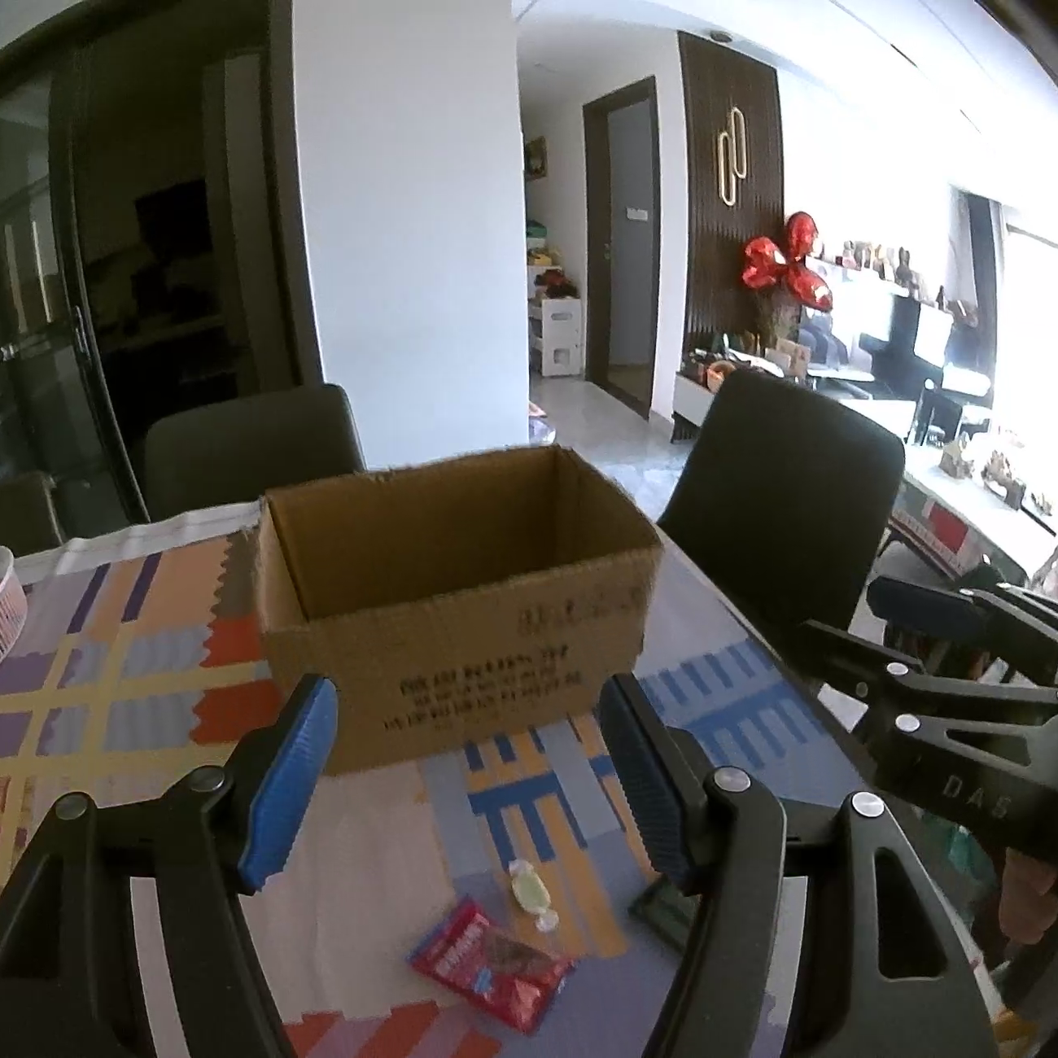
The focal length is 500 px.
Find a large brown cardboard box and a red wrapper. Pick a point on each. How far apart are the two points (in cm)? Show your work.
Large brown cardboard box: at (471, 596), depth ≈ 24.5 cm
Red wrapper: at (503, 975), depth ≈ 19.2 cm
Offset across the image ≈ 20.0 cm
Depth offset = 24.5 − 19.2 = 5.3 cm
Total distance = √(offset across the image² + depth offset²) = √(20.0² + 5.3²) = 20.7 cm
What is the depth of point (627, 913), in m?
0.226
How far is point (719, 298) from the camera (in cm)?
208.2
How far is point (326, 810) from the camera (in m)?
0.294
